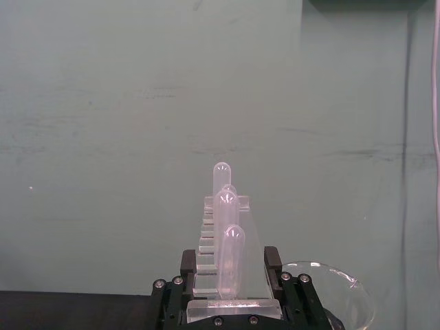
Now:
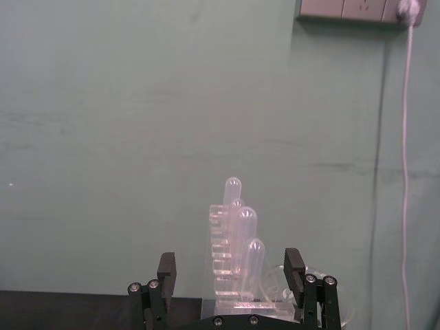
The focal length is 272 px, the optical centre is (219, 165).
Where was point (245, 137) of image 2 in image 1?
[258, 127]
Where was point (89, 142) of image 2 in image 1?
[100, 142]
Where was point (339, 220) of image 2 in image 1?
[365, 211]
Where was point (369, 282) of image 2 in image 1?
[402, 278]
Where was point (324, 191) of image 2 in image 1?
[346, 181]
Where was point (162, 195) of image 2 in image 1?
[176, 192]
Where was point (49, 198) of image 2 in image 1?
[66, 199]
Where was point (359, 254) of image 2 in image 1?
[389, 247]
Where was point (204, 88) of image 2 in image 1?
[211, 79]
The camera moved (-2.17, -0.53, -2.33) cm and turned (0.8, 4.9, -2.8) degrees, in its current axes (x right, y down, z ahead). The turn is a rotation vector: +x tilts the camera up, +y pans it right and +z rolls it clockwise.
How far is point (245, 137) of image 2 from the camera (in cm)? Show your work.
Match in image 1: (258, 127)
Lens distortion: small
With the camera's turn undone = (258, 127) rotated by (-0.8, -4.9, 2.8) degrees = (236, 133)
Disparity in x = 236 - 245 = -9 px, too small to triangulate
Estimated depth ≈ 59.5 cm
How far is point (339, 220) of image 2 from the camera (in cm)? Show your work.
Match in image 1: (365, 211)
Lens distortion: small
With the camera's turn undone = (365, 211) rotated by (-0.8, -4.9, 2.8) degrees = (334, 219)
Disparity in x = 334 - 339 = -5 px, too small to triangulate
Estimated depth ≈ 66.9 cm
